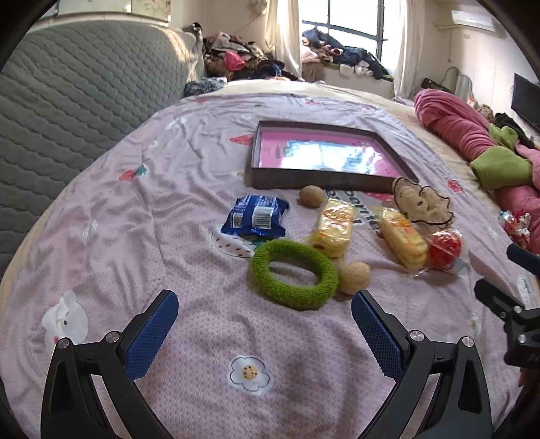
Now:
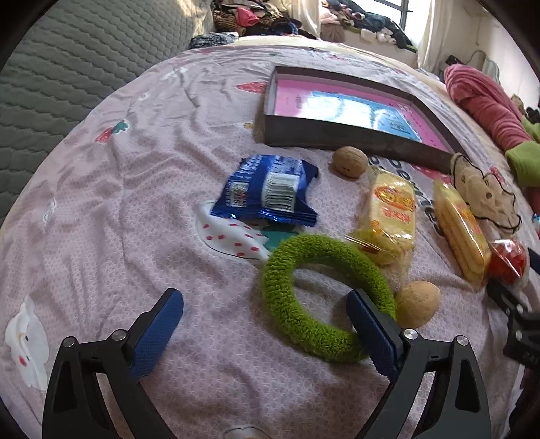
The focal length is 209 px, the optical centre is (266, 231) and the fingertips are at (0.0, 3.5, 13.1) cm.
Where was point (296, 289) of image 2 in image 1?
[274, 273]
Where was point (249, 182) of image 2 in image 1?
[243, 213]
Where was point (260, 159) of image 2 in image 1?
[250, 198]
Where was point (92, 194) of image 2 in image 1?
[125, 220]
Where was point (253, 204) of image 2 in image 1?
[247, 225]
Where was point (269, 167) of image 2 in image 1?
[255, 203]
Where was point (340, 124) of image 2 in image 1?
[306, 170]
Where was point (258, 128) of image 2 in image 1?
[247, 175]
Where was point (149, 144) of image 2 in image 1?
[169, 186]
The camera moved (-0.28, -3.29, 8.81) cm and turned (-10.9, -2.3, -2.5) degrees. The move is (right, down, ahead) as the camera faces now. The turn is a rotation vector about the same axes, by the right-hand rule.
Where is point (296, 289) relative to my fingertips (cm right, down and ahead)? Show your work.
Same point in image 1: (274, 273)
Lens distortion: small
Without the rotation = (274, 273) rotated by (10.9, 2.3, 2.5) degrees = (281, 233)
Parallax in y = 233 − 289 = -56 px
Pixels from centre = 233 − 231 = 2 px
Depth = (focal length × move down − pixels from centre × move ahead) ÷ parallax = (209 × (-3.29) − 2 × 8.81) ÷ (-56) = (-687.61 − 17.62) ÷ (-56) = -705.23 ÷ (-56) = 12.6 cm
Right of the camera = (x − centre x) × depth ÷ focal length = (296 − 266) × 12.6 ÷ 209 = 1.8 cm
Down from the camera = (y − centre y) × depth ÷ focal length = (289 − 231) × 12.6 ÷ 209 = 3.5 cm
From the fingertips = (right, down, depth) − fingertips = (1.8, 3.5, 12.6) − (0.0, 3.5, 13.1) = (1.8, 0.0, -0.5) cm
If I closed now, would that point be between the fingertips? yes
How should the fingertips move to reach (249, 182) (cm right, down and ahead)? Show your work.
Same point in image 1: (243, 213)
Lens distortion: small
Without the rotation = (243, 213) rotated by (10.9, 2.3, 2.5) degrees = (253, 171)
Parallax in y = 171 − 182 = -11 px
Pixels from centre = 171 − 231 = -60 px
Depth = (focal length × move down − pixels from centre × move ahead) ÷ parallax = (209 × (-3.29) − (-60) × 8.81) ÷ (-11) = (-687.61 − (-528.6)) ÷ (-11) = -159.01 ÷ (-11) = 14.5 cm
Right of the camera = (x − centre x) × depth ÷ focal length = (249 − 266) × 14.5 ÷ 209 = -1.2 cm
Down from the camera = (y − centre y) × depth ÷ focal length = (182 − 231) × 14.5 ÷ 209 = -3.4 cm
From the fingertips = (right, down, depth) − fingertips = (-1.2, -3.4, 14.5) − (0.0, 3.5, 13.1) = (-1.2, -6.9, 1.4) cm
If I closed now, would that point be between the fingertips? no
